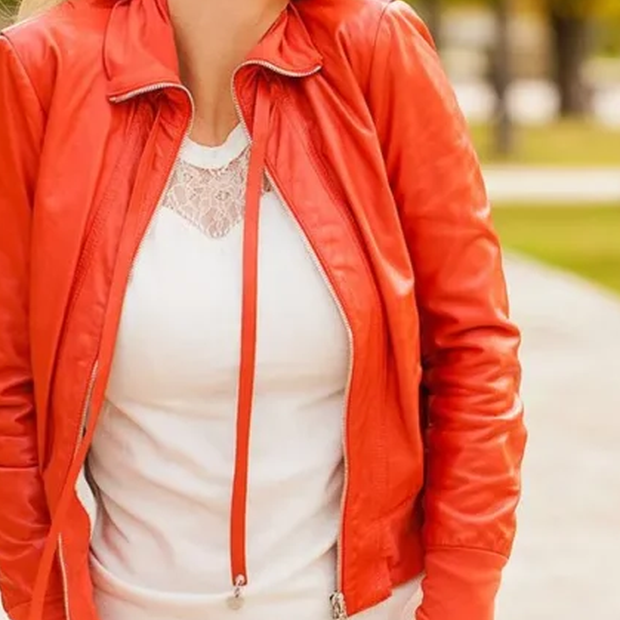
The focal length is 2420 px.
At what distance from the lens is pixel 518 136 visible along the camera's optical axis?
3075 centimetres

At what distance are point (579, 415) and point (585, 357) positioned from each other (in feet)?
5.71

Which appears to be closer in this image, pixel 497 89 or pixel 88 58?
pixel 88 58

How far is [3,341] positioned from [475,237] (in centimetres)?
52

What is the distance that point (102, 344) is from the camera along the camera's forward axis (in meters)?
2.47

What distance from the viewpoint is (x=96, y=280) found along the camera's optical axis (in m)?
2.48

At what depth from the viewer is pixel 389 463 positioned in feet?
8.35

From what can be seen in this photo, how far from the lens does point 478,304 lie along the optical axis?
257 centimetres

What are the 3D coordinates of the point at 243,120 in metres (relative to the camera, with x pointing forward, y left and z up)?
(2.55, 0.07, 0.20)

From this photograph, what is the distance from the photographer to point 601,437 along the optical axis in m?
9.20

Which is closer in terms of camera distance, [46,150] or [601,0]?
[46,150]

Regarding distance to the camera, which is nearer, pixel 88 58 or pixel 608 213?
pixel 88 58

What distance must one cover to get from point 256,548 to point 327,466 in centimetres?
11

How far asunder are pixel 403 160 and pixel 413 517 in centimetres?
39

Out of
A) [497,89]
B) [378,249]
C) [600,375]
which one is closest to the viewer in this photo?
[378,249]

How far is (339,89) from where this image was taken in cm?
255

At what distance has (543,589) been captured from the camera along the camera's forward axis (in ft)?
22.2

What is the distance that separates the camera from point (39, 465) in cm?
258

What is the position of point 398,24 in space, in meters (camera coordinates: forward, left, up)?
(2.58, -0.09, 0.31)

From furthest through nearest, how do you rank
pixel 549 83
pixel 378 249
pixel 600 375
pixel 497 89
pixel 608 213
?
pixel 549 83 > pixel 497 89 > pixel 608 213 > pixel 600 375 > pixel 378 249

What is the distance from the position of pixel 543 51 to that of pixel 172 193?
49.3 meters

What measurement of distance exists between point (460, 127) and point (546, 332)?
32.3 ft

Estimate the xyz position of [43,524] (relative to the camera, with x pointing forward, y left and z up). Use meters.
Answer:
(2.57, 0.28, -0.23)
